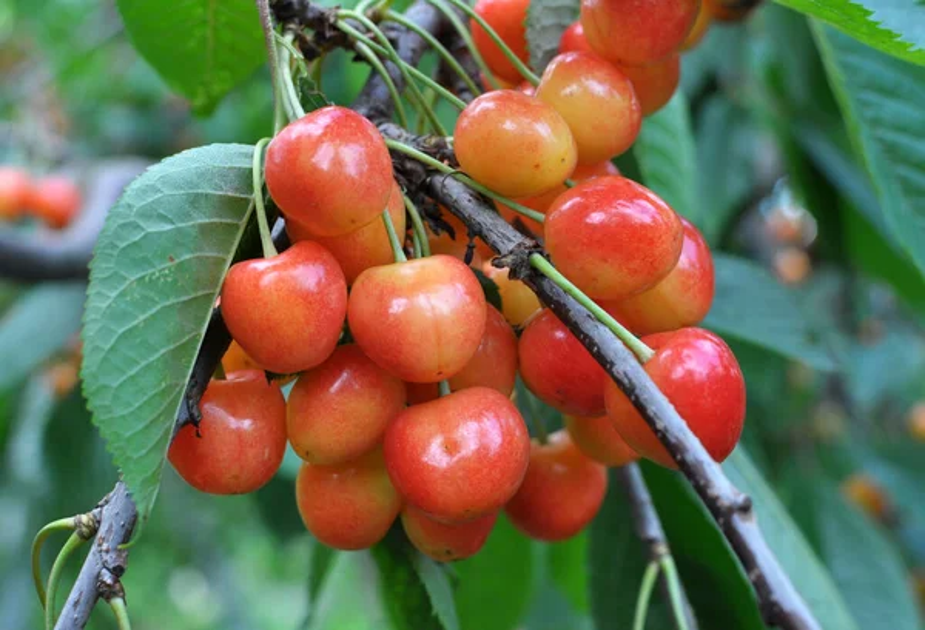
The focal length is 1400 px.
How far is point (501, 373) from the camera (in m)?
0.25
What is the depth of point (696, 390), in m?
0.21
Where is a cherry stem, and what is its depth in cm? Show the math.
Pixel: (463, 179)
Edge pixels: (386, 139), (543, 219)
Apparent span = √((543 - 386)² + (219 - 139)²) = 176 px
True span ≈ 3.1 cm
Depth = focal length · true span / apparent span = 1400 · 3.1 / 176 = 24.7 cm
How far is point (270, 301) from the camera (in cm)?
22.2
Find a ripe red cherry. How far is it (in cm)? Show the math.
Pixel: (458, 453)
Edge pixels: (389, 473), (528, 435)
Apparent span = √((528 - 389)² + (473 - 435)²) = 144 px
True span ≈ 2.4 cm
Depth = focal length · true span / apparent span = 1400 · 2.4 / 144 = 23.3 cm
